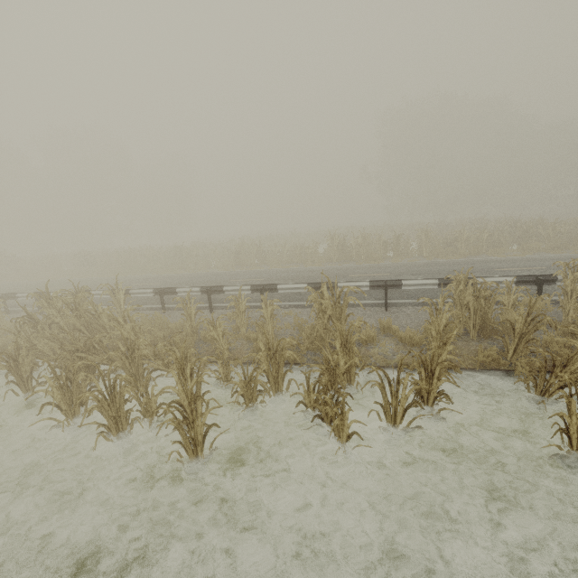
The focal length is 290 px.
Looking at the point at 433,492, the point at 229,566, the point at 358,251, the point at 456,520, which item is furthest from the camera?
the point at 358,251

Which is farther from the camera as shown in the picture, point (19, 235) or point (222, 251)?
point (19, 235)

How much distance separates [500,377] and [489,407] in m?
0.70

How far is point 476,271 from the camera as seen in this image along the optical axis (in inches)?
467

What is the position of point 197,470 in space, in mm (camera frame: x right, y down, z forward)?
(-1406, 2792, 4434)

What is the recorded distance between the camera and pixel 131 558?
3.58 m

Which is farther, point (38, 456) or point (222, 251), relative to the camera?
point (222, 251)

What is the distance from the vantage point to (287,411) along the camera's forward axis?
19.7 ft

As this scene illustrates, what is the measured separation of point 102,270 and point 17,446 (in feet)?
72.3

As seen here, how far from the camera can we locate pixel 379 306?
9367 mm

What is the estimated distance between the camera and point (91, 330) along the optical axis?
25.5 ft

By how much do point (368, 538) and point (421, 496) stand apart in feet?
3.25

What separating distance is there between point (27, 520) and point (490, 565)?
6.11 metres

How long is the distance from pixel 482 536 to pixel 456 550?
40 centimetres

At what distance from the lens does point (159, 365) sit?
21.5 ft

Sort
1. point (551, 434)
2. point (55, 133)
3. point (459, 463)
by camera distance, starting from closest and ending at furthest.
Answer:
1. point (459, 463)
2. point (551, 434)
3. point (55, 133)

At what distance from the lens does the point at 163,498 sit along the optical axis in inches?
171

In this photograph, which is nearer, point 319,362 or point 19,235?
point 319,362
